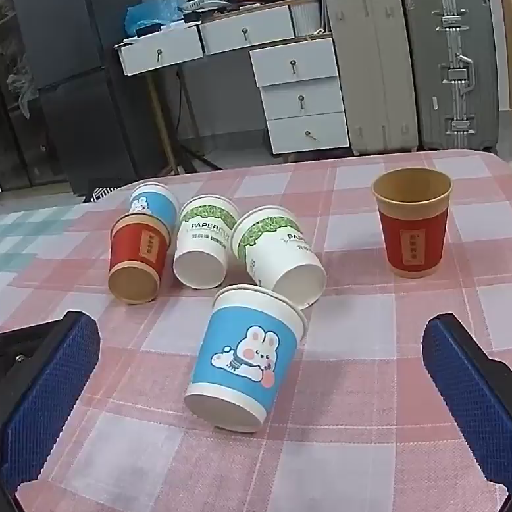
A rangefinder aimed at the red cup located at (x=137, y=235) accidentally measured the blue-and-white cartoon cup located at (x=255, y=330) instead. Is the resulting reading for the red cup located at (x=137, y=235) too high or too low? too low
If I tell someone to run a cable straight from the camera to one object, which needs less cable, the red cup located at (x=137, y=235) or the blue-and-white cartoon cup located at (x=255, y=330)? the blue-and-white cartoon cup
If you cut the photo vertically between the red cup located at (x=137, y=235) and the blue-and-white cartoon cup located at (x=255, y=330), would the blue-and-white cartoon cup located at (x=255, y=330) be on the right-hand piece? yes
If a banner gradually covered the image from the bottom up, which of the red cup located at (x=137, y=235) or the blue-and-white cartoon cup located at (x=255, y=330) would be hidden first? the blue-and-white cartoon cup
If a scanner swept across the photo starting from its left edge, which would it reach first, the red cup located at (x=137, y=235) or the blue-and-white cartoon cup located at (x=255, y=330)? the red cup
